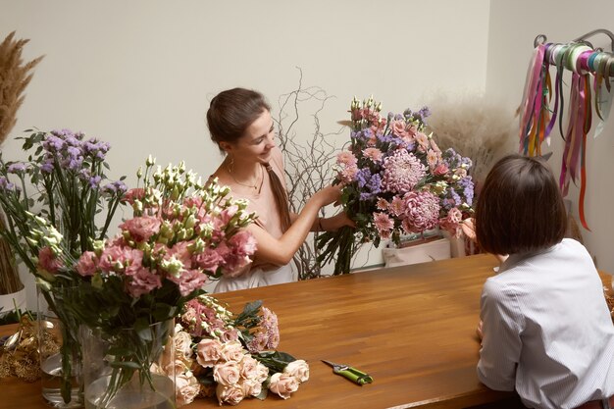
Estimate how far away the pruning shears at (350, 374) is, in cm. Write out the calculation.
Edge pixels: (321, 359), (370, 383)
Real size across the line of sight ≈ 13.2 cm
Size in the image = √((370 - 321)² + (383 - 359)²) = 55 px
Focal length ≈ 780 px
Distance = focal length × real size / size in the image = 780 × 13.2 / 55 = 187.2 cm
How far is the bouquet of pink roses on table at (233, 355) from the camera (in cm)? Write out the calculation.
Edge pixels: (174, 364), (308, 365)
Real size across the line of sight ≈ 31.3 cm
Size in the image = √((308 - 174)² + (365 - 364)²) = 134 px
Distance = focal length × real size / size in the image = 780 × 31.3 / 134 = 182.2 cm
